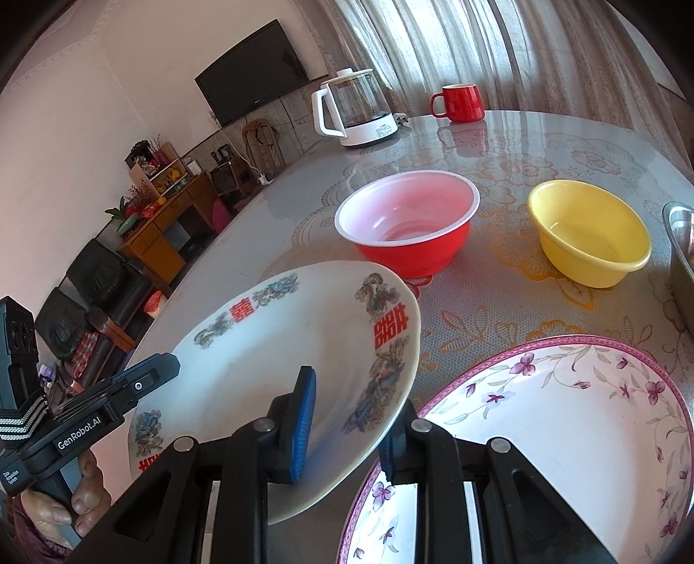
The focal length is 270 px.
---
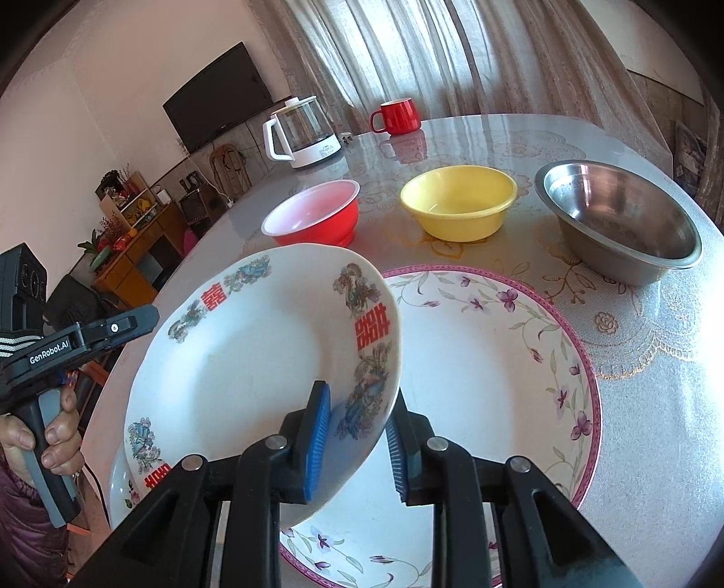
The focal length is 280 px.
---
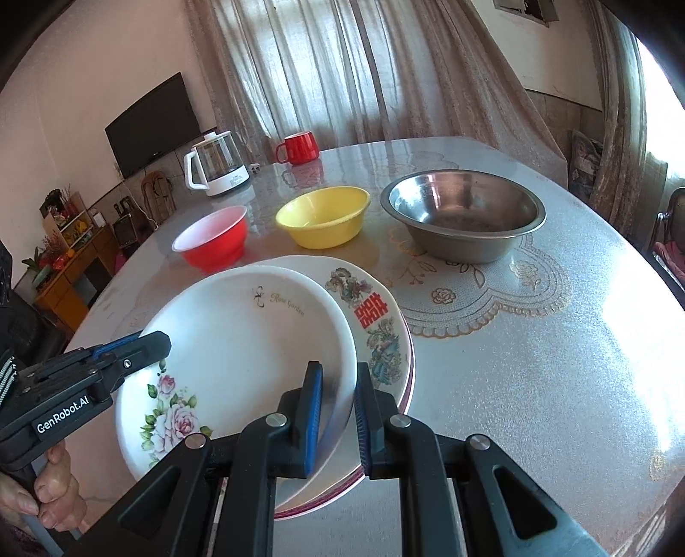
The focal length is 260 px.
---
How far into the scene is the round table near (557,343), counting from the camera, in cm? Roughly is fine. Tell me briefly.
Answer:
It's 15 cm away.
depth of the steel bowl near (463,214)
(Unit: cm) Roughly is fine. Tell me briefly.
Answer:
Somewhere near 27 cm.
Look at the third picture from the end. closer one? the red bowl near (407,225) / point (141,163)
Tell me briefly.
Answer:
That's the red bowl near (407,225).
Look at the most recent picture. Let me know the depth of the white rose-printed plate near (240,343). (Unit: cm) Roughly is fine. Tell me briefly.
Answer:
16 cm, roughly.
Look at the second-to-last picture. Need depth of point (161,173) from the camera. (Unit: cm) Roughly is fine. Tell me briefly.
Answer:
Around 210 cm.
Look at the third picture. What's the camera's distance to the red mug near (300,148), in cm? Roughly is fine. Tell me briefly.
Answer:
64 cm.
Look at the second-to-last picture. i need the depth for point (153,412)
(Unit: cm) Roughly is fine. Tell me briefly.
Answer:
It's roughly 15 cm from the lens.
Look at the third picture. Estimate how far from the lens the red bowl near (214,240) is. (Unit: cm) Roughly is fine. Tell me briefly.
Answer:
The depth is 28 cm.
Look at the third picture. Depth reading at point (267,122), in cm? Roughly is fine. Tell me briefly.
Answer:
151 cm or so.
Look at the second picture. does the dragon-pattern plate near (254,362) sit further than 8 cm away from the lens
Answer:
Yes
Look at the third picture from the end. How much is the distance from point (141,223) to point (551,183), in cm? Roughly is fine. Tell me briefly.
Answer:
Around 296 cm, point to point.
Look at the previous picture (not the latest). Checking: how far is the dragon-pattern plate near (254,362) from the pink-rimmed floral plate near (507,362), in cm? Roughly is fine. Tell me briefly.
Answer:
About 16 cm.
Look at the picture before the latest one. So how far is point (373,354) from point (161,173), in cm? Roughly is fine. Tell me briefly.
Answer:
Around 322 cm, point to point.
